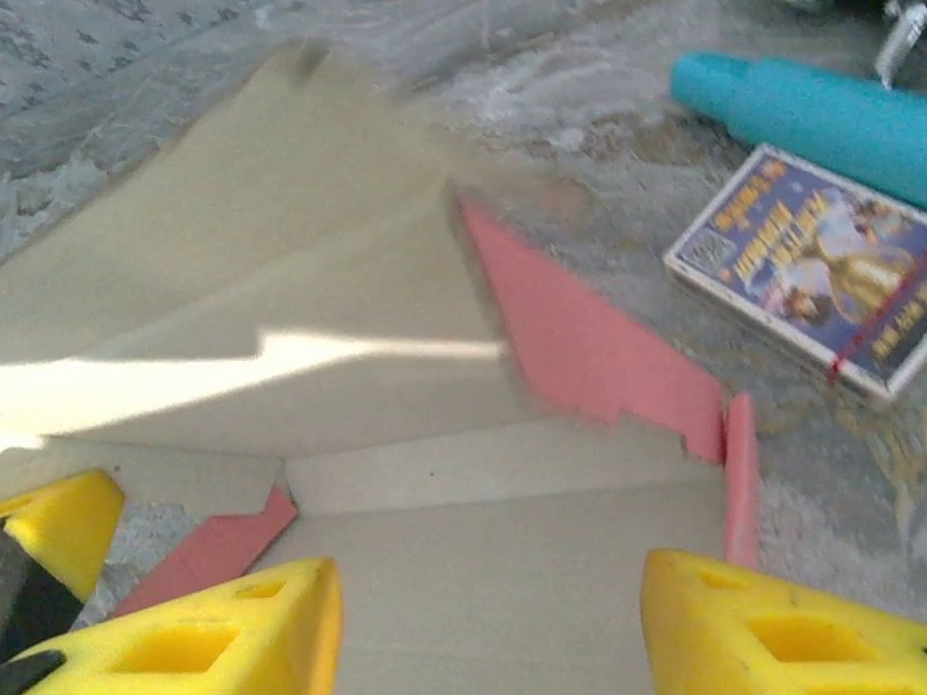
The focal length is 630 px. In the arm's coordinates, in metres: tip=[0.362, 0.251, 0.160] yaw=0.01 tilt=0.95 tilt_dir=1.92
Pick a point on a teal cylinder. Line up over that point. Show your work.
Teal cylinder: at (835, 117)
Going straight down, the gripper lands at: (666, 611)
Gap right in the picture ≈ 0.085 m
Gap up in the picture ≈ 0.154 m
Picture right, in the arm's axes = (cos(yaw), sin(yaw)) = (cos(0.01), sin(0.01)) = (1.000, 0.010)
Picture up, in the arm's axes = (-sin(yaw), cos(yaw)) = (-0.010, 1.000)
Move = gap right × picture right + gap up × picture up = 0.085 × (1.000, 0.010) + 0.154 × (-0.010, 1.000) = (0.083, 0.155) m
New position = tip + move = (0.362, 0.251) + (0.083, 0.155) = (0.445, 0.406) m
Distance to move = √(0.083² + 0.155²) = 0.176 m
Lined up to begin with (within 0.02 m)? 0.176 ≥ 0.02, so no
